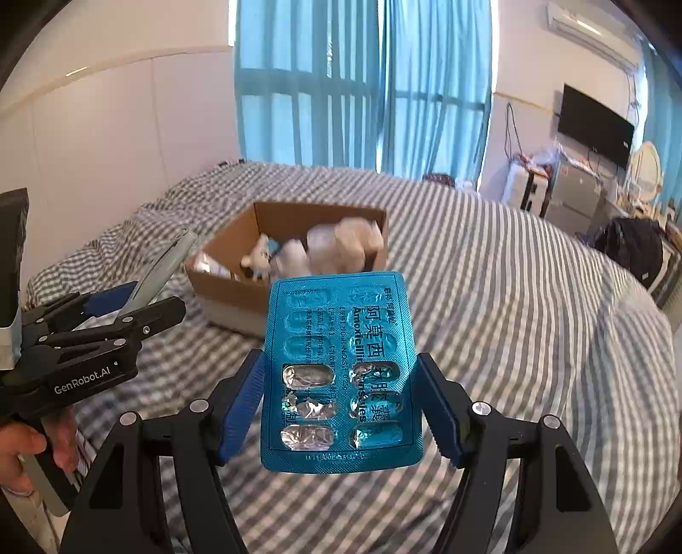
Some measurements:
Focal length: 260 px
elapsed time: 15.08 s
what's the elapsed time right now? 15.08 s
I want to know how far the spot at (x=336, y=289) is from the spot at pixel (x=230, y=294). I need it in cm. 17.9
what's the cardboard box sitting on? the cardboard box is on the bed with the checkered cover.
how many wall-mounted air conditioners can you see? there's one air conditioner up on the wall.
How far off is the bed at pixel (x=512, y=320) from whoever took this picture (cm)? 30.8
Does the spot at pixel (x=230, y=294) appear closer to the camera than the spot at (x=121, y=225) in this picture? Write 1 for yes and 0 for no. 1
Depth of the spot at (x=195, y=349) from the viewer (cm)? 29.5
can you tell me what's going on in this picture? a black gripper is holding a blue blister pack of pills over a bed with a checkered cover, with an open cardboard box on the bed, another hand-held gripper on the left, and blue curtains and a tv in the background.
